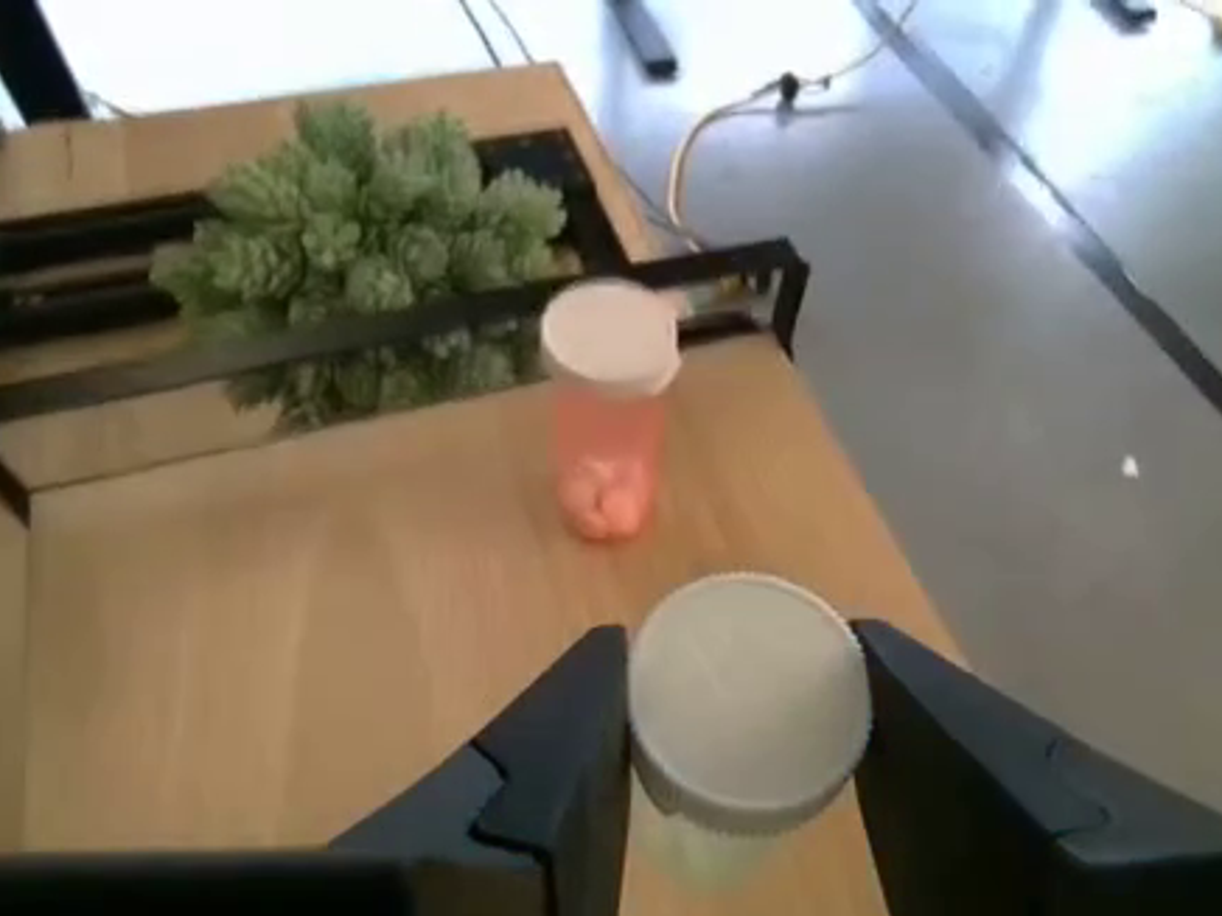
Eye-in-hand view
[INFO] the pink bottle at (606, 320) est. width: 2.4 centimetres
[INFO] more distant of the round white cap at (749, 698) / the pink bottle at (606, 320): The pink bottle
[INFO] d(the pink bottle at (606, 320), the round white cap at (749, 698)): 10.6 centimetres
